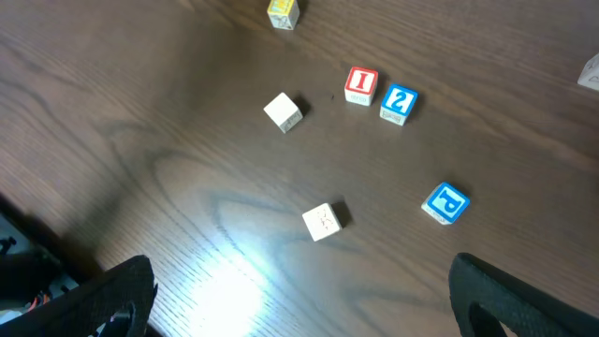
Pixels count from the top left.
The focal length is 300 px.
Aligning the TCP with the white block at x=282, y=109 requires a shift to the left.
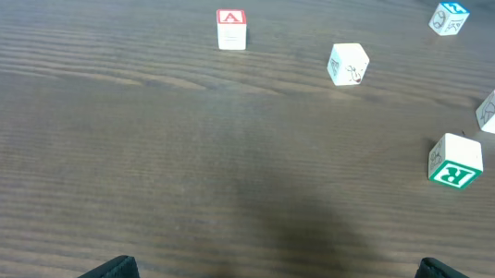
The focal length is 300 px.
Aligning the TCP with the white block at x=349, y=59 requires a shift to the right.
